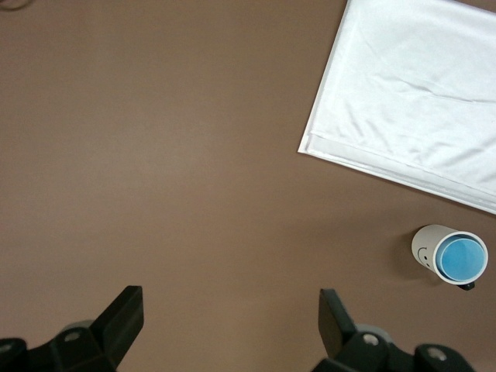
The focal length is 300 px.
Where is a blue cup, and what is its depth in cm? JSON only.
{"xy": [460, 256], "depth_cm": 51.7}
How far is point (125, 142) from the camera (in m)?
0.60
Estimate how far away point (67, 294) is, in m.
0.63
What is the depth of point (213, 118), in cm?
59.3
